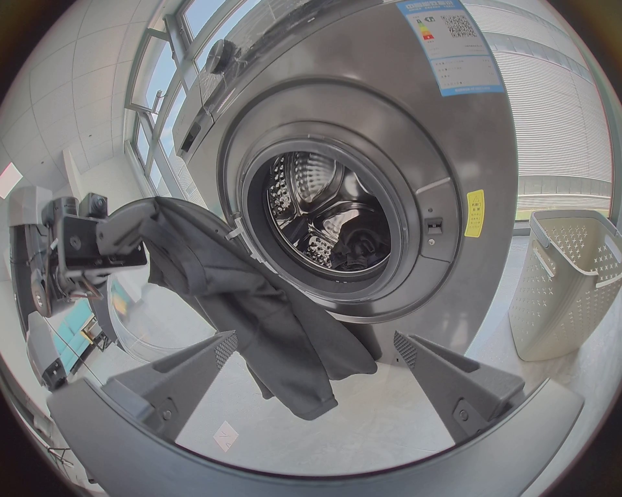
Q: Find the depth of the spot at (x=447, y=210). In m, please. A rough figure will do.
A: Roughly 0.15m from the viewpoint.
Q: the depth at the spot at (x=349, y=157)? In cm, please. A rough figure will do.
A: Looks like 18cm.
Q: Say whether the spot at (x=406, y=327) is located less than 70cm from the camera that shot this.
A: Yes
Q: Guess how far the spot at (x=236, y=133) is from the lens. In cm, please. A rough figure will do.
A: 23cm from the camera.
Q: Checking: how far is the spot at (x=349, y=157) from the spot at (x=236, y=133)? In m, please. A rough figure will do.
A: Straight line: 0.20m.
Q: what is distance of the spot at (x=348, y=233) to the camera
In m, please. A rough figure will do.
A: I'd say 0.38m.
